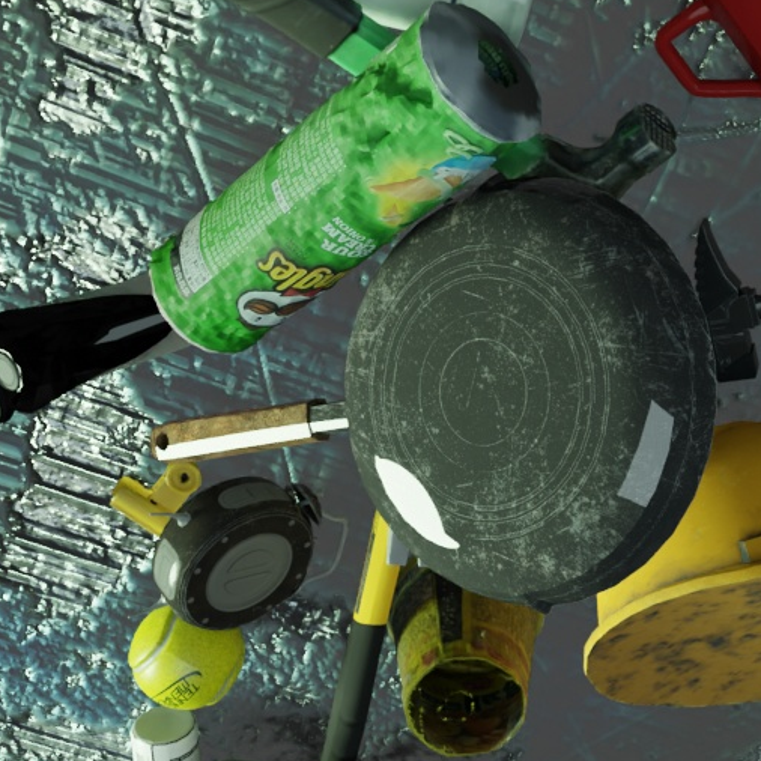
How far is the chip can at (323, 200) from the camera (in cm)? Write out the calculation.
Edge pixels: (184, 341), (518, 49)
Physical span parallel to the image plane: about 21.0 cm
Apparent span = sqrt((518 - 184)^2 + (341 - 49)^2) = 444 px
Focal length: about 1380 px
Distance from the camera = focal length * physical span / apparent span = 1380 * 21.0 / 444 = 65.3 cm
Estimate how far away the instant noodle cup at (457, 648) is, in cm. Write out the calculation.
Edge pixels: (446, 579), (446, 756)
Physical span parallel to the image plane: about 10.4 cm
Apparent span = 756 - 579 = 177 px
Distance from the camera = focal length * physical span / apparent span = 1380 * 10.4 / 177 = 81.1 cm
